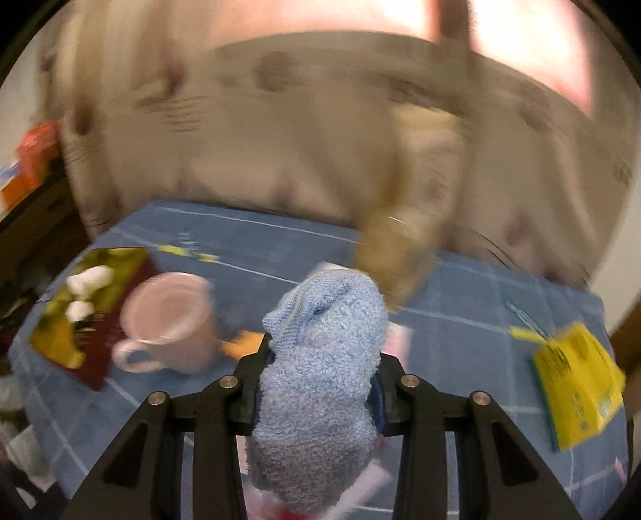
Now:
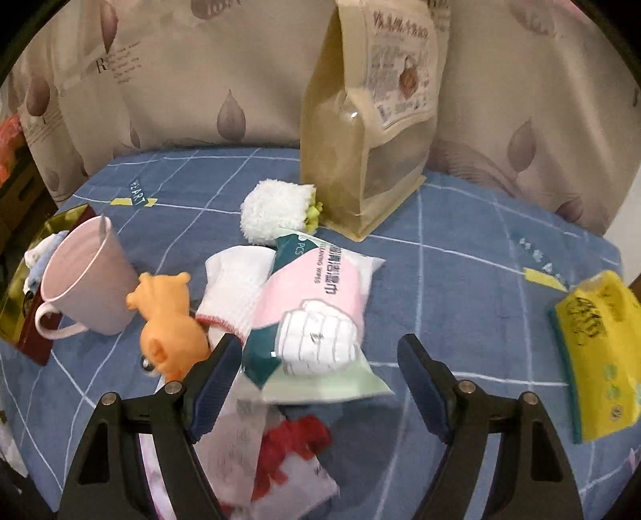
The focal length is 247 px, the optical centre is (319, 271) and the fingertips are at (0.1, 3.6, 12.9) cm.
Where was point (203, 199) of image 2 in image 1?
[261, 265]
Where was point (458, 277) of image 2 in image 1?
[458, 337]
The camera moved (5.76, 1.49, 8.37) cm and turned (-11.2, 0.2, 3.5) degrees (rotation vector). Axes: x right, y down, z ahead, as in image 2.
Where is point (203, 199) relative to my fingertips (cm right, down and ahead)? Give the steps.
Same point in image 1: (261, 265)
Lens distortion: too large to triangulate
Estimated depth: about 28.1 cm
Right of the camera: about -14.8 cm
Down from the camera: about -9.2 cm
Offset = (right, down, depth) - fingertips = (-14.8, -9.2, 28.1) - (0.1, 3.6, 12.9) = (-14.9, -12.8, 15.2) cm
Between the fingers? no
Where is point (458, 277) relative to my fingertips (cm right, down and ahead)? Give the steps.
Same point in image 1: (458, 337)
Lens distortion: too large to triangulate
Estimated depth: about 20.3 cm
Right of the camera: about 13.0 cm
Down from the camera: about 0.6 cm
Offset = (right, down, depth) - fingertips = (13.0, 0.6, 20.3) - (0.1, 3.6, 12.9) = (12.9, -3.0, 7.4) cm
Between the fingers? no
